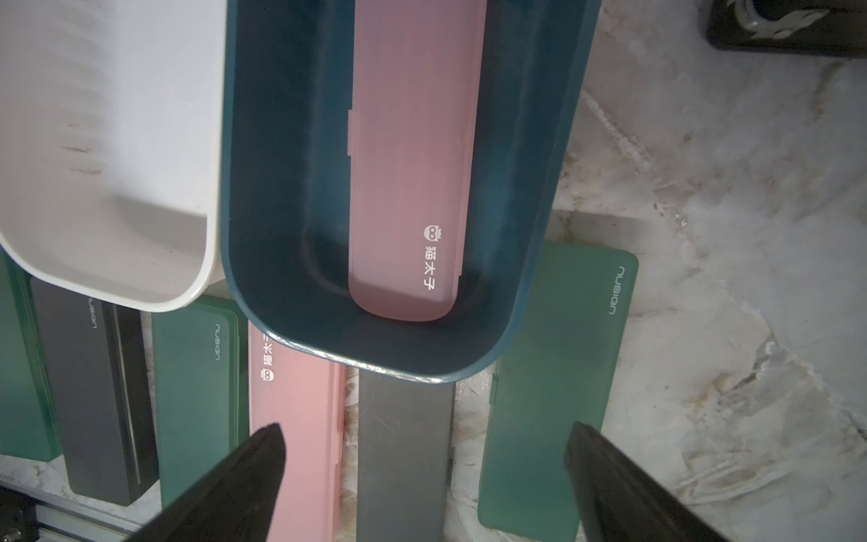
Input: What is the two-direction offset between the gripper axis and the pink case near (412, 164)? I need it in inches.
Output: left 0.4, up 2.3
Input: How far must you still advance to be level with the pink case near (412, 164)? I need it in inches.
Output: 4.9
